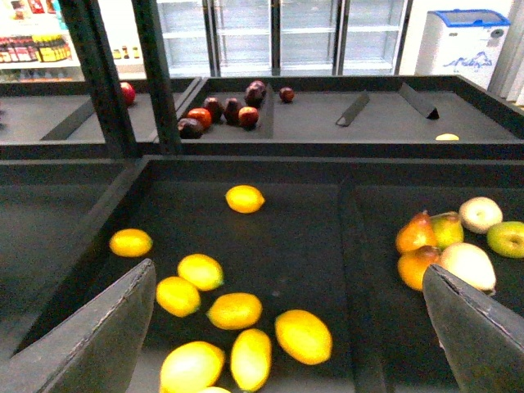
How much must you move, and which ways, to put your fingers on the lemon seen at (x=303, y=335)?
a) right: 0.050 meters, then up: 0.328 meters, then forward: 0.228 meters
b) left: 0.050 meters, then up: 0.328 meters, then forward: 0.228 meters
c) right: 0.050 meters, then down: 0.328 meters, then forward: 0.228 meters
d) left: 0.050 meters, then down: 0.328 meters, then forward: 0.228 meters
c
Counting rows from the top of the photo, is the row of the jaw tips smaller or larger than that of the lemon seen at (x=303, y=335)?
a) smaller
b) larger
a
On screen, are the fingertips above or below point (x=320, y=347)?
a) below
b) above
b
